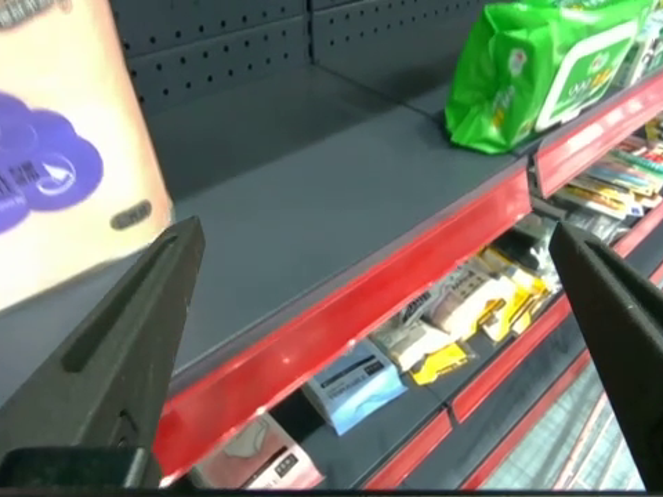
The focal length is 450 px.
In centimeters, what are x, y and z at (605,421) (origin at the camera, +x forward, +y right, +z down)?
(109.4, 68.9, 43.6)

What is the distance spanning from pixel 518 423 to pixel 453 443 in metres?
0.168

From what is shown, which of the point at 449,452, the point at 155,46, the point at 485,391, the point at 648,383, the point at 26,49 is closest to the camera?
the point at 648,383

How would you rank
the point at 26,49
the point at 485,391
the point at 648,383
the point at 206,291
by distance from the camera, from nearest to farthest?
the point at 648,383, the point at 26,49, the point at 206,291, the point at 485,391

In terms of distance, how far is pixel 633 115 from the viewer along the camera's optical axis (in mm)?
470

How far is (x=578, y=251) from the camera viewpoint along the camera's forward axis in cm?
11.1

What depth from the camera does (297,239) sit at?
0.309 metres

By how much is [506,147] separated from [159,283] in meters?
0.342

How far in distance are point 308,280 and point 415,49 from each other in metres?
0.427

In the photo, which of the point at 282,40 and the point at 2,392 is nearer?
the point at 2,392

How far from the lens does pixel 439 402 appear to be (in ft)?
2.165

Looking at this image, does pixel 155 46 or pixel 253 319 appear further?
pixel 155 46

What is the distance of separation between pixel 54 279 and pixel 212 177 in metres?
0.140

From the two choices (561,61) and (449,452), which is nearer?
(561,61)

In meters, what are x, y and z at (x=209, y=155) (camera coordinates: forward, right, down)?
(0.397, -0.106, -0.081)

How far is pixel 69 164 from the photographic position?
24.8cm

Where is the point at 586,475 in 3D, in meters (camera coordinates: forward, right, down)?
(1.009, 0.591, 0.527)

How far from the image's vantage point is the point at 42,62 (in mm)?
219

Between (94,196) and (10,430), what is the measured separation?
0.228m

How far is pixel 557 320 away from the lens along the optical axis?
0.779m

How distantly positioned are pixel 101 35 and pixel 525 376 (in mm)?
1110

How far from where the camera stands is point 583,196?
94.3 centimetres

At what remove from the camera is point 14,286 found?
0.877ft
